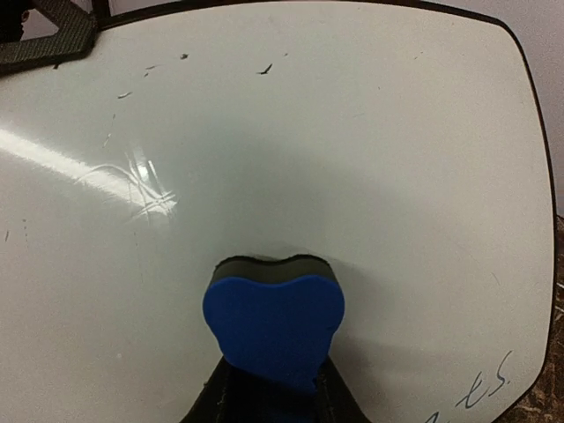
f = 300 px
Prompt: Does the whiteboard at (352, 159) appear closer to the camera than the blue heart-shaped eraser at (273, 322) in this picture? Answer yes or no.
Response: no

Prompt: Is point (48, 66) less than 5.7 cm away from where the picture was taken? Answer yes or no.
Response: no

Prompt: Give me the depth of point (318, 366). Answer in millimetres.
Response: ~80 mm

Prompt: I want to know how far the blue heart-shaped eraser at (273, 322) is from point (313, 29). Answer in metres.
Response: ~0.110 m

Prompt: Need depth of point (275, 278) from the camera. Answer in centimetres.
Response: ~8.1 cm

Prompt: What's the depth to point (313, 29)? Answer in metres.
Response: ~0.108 m

